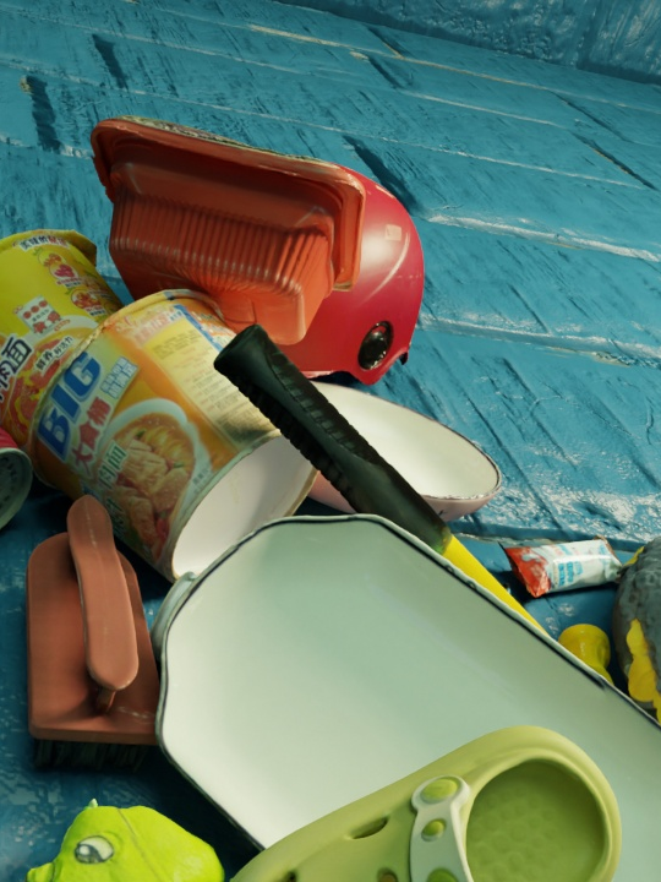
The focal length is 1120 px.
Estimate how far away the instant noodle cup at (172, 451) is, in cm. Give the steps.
Edges: (100, 323), (237, 542)
Actual span parallel to the image plane ≈ 15.0 cm
Span in the image = √((237 − 100)² + (542 − 323)²) = 258 px
Depth = focal length × actual span / span in the image = 1120 × 15.0 / 258 = 65.1 cm
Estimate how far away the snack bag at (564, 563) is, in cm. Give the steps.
Edges: (515, 573), (622, 562)
Actual span parallel to the image plane ≈ 7.1 cm
Span in the image = √((622 − 515)² + (573 − 562)²) = 108 px
Depth = focal length × actual span / span in the image = 1120 × 7.1 / 108 = 73.6 cm
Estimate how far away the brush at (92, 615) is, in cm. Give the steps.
Edges: (89, 495), (92, 767)
Actual span parallel to the image plane ≈ 13.5 cm
Span in the image = √((92 − 89)² + (767 − 495)²) = 272 px
Depth = focal length × actual span / span in the image = 1120 × 13.5 / 272 = 55.6 cm
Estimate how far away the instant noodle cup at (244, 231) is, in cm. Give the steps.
Edges: (94, 167), (360, 234)
Actual span parallel to the image plane ≈ 17.1 cm
Span in the image = √((360 − 94)² + (234 − 167)²) = 274 px
Depth = focal length × actual span / span in the image = 1120 × 17.1 / 274 = 69.9 cm
